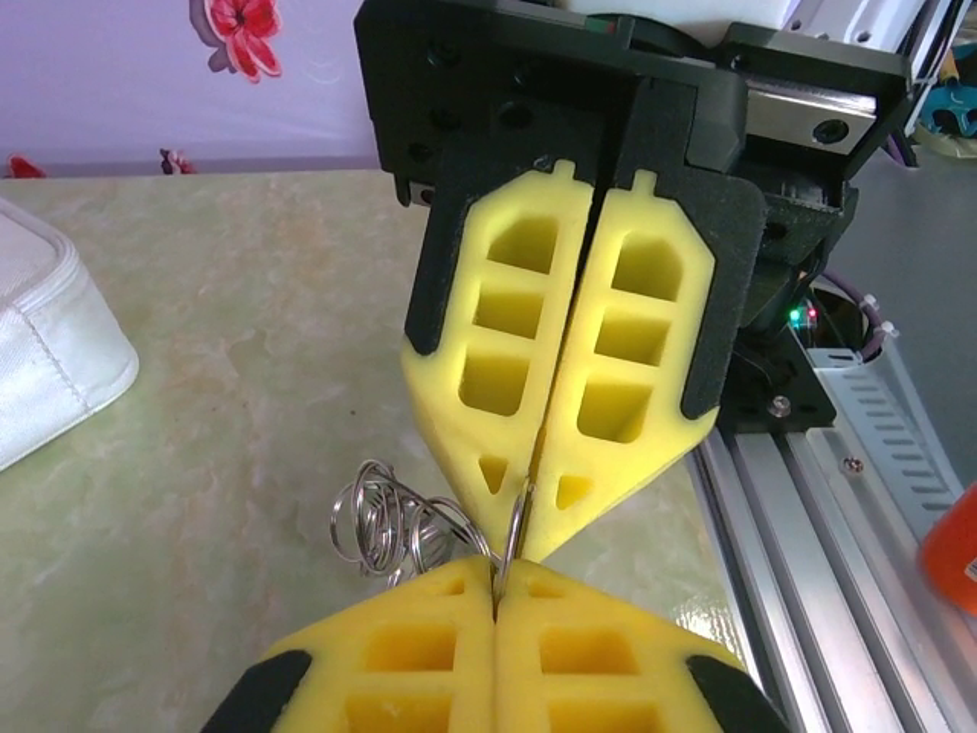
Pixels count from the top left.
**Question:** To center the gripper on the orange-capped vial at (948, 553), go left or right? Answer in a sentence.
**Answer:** Compared with the jaws, the orange-capped vial at (948, 553) is off to the right.

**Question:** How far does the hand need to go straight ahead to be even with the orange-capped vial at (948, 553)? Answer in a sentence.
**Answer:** The fingertips would draw even with the orange-capped vial at (948, 553) after a forward move of 13.0 centimeters.

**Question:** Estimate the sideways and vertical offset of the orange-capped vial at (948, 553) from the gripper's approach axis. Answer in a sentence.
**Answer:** To line the gripper up with the orange-capped vial at (948, 553) in its own frame, it should move 20.6 centimeters to the right and 13.4 centimeters down.

